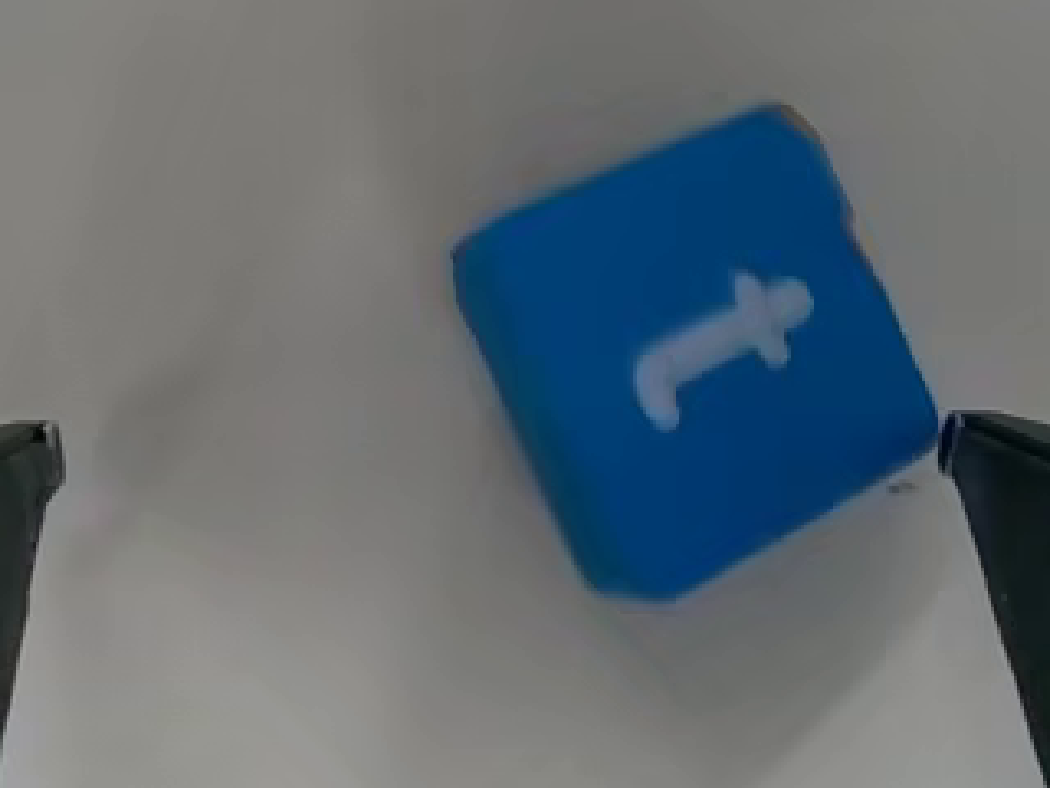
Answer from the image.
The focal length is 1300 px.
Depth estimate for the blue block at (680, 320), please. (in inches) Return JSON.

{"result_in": 4.4}

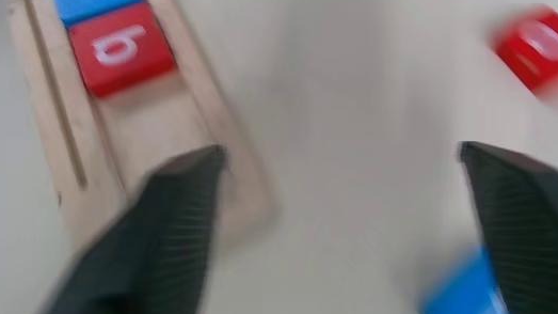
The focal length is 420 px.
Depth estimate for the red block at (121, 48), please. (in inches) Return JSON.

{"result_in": 6.8}

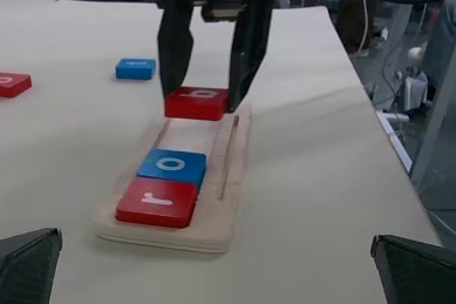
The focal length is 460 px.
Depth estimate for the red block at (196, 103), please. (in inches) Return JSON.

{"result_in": 9.8}

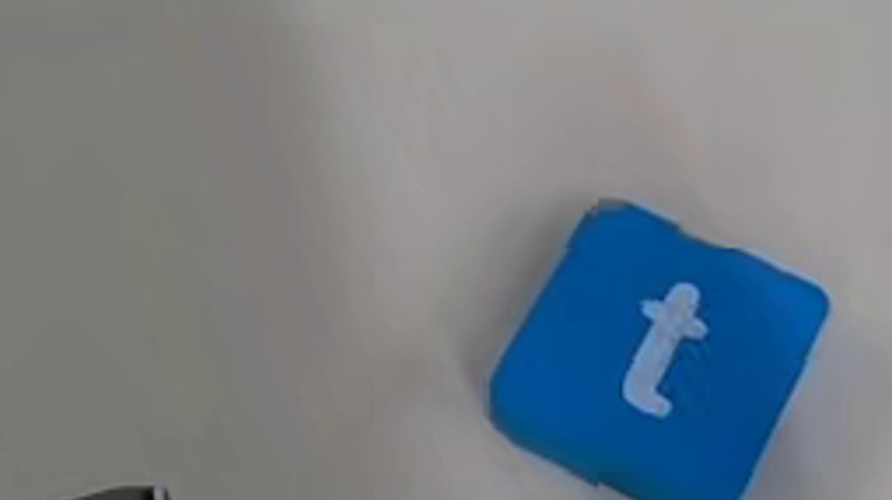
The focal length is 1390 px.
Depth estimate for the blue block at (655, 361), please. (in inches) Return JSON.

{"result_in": 7.0}

